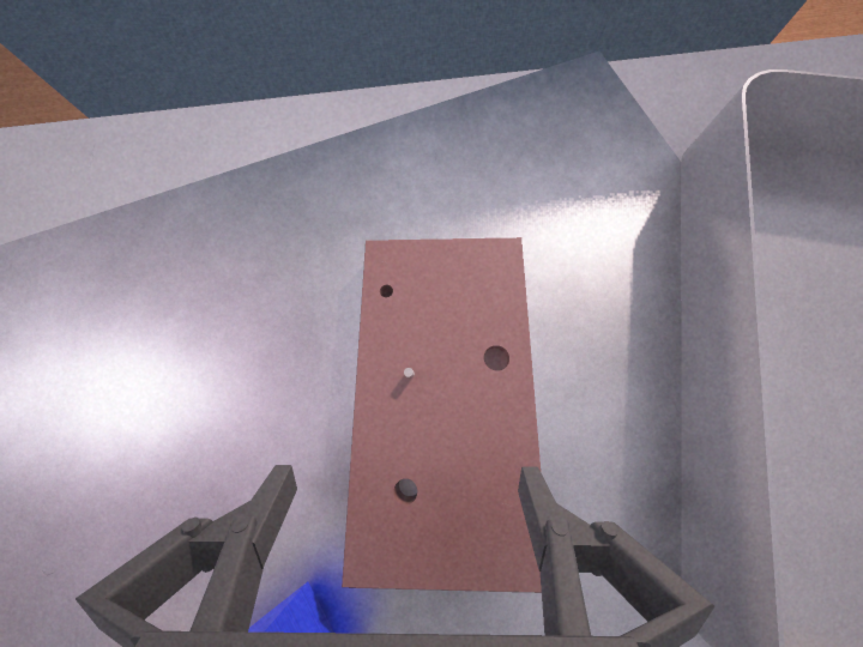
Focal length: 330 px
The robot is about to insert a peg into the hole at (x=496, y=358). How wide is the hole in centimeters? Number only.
1.4
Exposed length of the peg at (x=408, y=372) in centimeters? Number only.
0.7
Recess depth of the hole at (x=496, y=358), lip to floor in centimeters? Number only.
0.7
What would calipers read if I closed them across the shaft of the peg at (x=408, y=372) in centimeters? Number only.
0.5
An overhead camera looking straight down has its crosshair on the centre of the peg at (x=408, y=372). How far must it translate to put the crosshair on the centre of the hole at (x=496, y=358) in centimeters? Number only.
4.7
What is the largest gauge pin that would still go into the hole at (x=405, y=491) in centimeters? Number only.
1.2
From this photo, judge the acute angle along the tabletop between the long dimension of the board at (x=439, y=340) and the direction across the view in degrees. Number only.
90
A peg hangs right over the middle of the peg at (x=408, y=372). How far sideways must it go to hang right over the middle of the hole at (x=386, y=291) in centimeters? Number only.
5.0
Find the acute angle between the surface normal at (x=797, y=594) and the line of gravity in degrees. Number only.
0
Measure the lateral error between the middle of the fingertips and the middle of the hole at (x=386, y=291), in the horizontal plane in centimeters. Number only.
9.5
